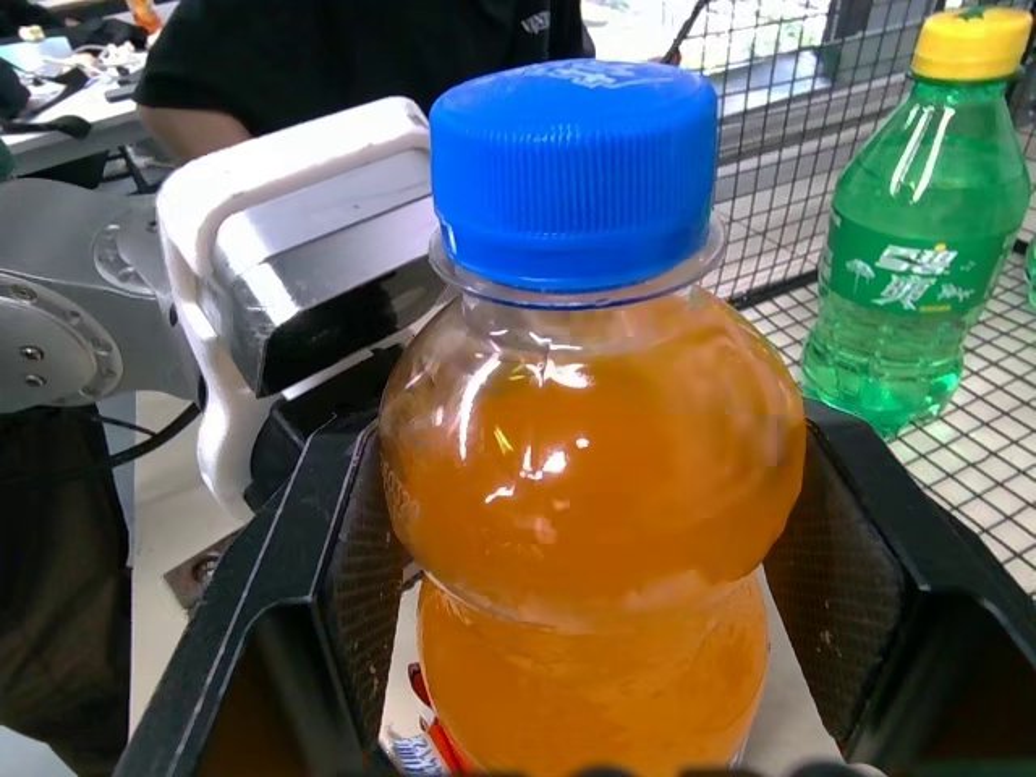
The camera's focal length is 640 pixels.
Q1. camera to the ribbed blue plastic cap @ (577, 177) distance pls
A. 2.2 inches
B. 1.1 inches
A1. A

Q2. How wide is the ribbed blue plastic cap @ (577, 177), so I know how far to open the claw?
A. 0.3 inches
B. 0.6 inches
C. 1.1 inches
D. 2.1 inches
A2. C

